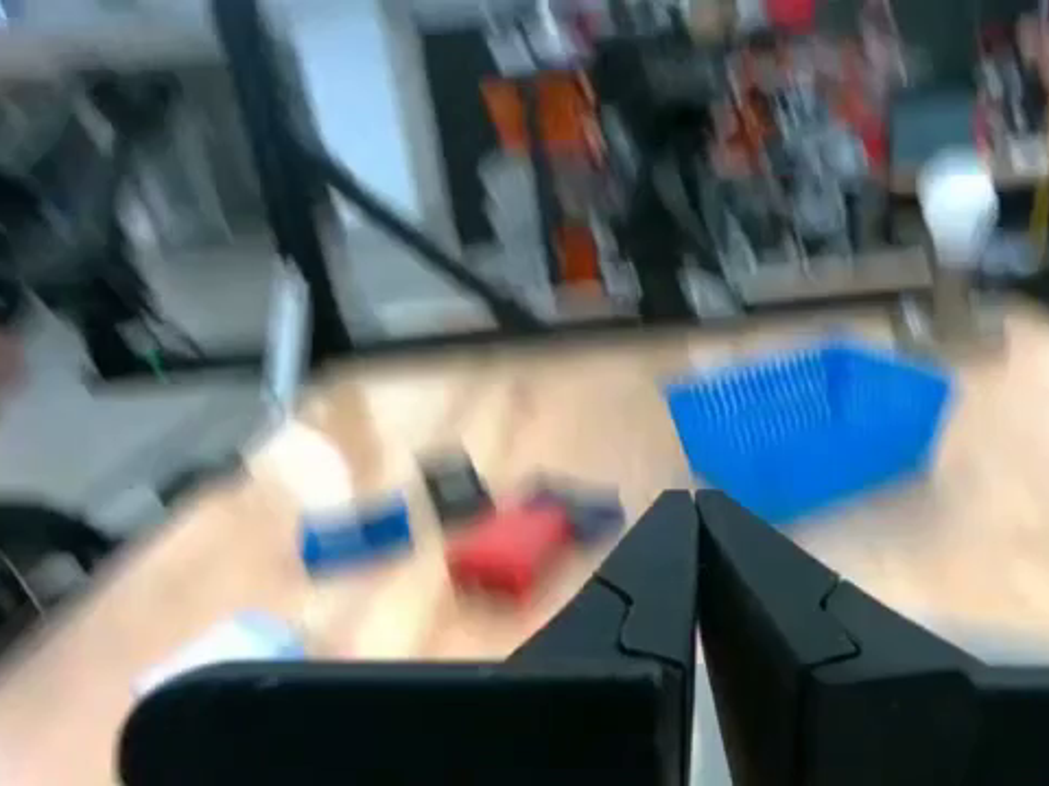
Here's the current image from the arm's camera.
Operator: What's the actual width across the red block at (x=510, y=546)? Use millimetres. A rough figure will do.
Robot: 63 mm
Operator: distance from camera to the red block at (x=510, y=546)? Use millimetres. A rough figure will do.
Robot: 356 mm
